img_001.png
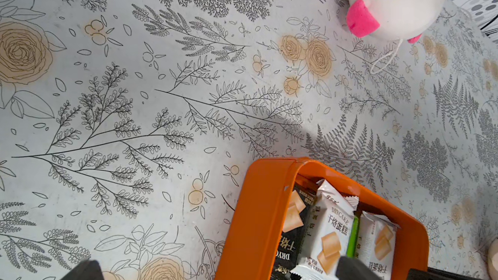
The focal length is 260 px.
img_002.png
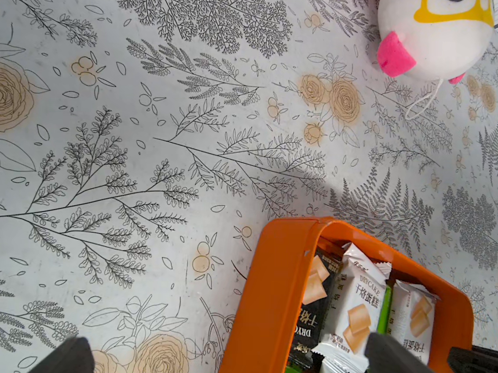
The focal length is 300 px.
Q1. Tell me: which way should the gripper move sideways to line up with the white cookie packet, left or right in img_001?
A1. right

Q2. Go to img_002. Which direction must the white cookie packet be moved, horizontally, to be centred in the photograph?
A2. left

